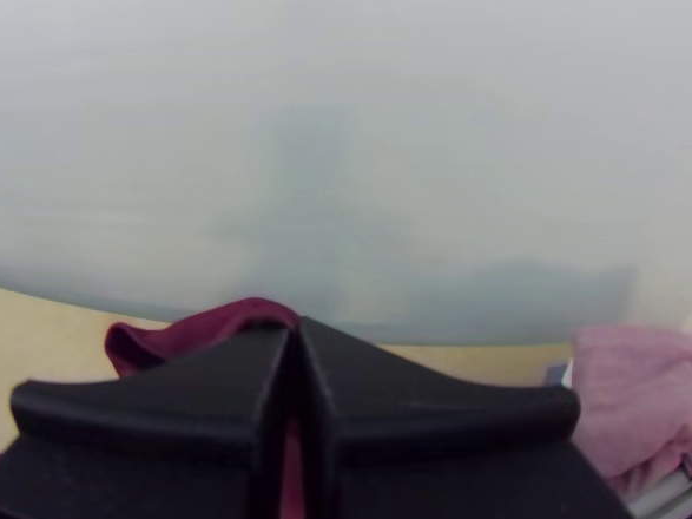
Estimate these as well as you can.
Pixel <409, 162> sits 33.9 cm from the camera.
The depth at pixel <159, 70> is 26.8 cm.
From the viewpoint of this photo, pixel <28, 131> is 28.4 cm away.
